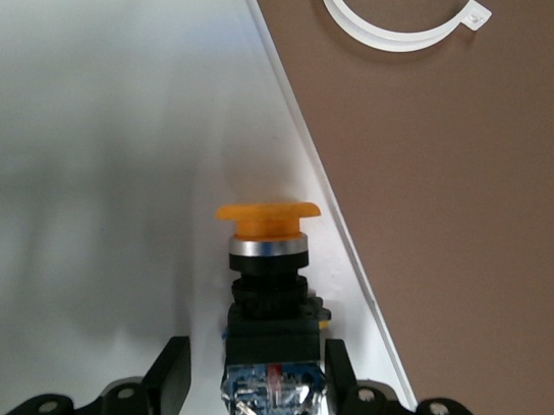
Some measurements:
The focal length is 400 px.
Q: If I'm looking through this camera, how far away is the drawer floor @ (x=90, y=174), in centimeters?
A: That's 16.4 cm.
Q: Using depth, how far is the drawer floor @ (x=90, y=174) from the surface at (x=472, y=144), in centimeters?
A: approx 35.0 cm
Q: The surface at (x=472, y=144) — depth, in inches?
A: It's 15.1 in away.
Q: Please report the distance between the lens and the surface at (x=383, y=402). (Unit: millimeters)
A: Looks like 111 mm.
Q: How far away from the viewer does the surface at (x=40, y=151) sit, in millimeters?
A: Roughly 162 mm.
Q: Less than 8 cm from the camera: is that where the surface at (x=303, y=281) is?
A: no
